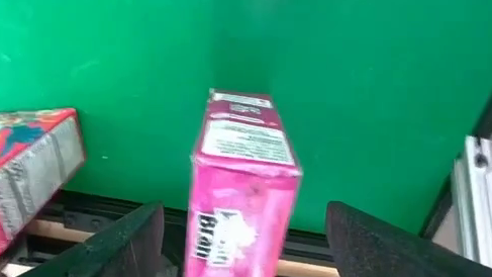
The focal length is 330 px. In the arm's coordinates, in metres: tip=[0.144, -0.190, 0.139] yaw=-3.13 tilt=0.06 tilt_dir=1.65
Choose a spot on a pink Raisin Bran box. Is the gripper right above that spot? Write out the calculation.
Pink Raisin Bran box: at (248, 173)
Where the gripper would land: (241, 183)
Offset right in the image ≈ 0.002 m
Offset up in the image ≈ 0.004 m
Image right, in the arm's axes = (cos(yaw), sin(yaw)) = (cos(-3.13), sin(-3.13)) = (-1.000, -0.012)
Image up, in the arm's axes = (-sin(yaw), cos(yaw)) = (0.012, -1.000)
Move = offset right * image right + offset up * image up = 0.002 * (-1.000, -0.012) + 0.004 * (0.012, -1.000) = (-0.002, -0.004) m
New position = tip + move = (0.144, -0.190) + (-0.002, -0.004) = (0.142, -0.194) m
Distance to move = sqrt((-0.002)^2 + (-0.004)^2) = 0.004 m
Lined up (within 0.02 m)? 0.004 < 0.02, so yes
